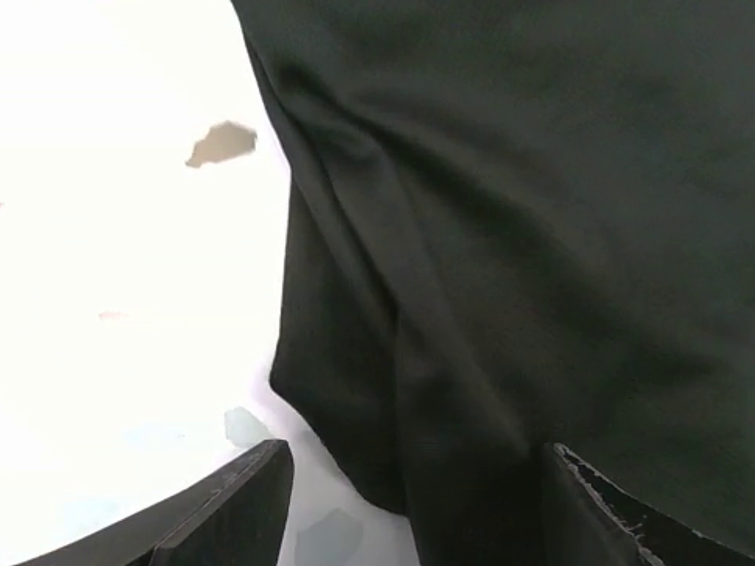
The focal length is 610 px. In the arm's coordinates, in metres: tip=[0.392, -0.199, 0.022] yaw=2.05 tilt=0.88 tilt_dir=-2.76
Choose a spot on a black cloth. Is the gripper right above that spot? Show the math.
Black cloth: pixel (613, 219)
Where the gripper would land: (414, 457)
Gap right in the image ≈ 0.051 m
Gap up in the image ≈ 0.060 m
Image right, in the arm's axes = (cos(yaw), sin(yaw)) = (cos(2.05), sin(2.05)) = (-0.461, 0.887)
Image up, in the arm's axes = (-sin(yaw), cos(yaw)) = (-0.887, -0.461)
Move = gap right × image right + gap up × image up = 0.051 × (-0.461, 0.887) + 0.060 × (-0.887, -0.461) = (-0.077, 0.018) m
New position = tip + move = (0.392, -0.199) + (-0.077, 0.018) = (0.315, -0.181) m
Distance to move = √((-0.077)² + 0.018²) = 0.079 m
Lined up (within 0.02 m)? 0.079 ≥ 0.02, so no
